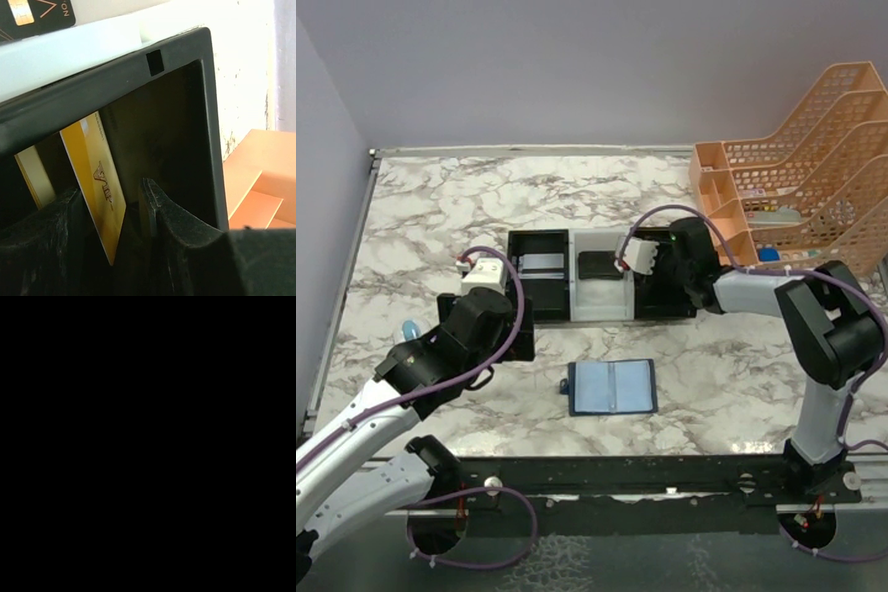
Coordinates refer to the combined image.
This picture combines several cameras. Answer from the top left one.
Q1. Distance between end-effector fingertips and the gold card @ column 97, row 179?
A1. 1 cm

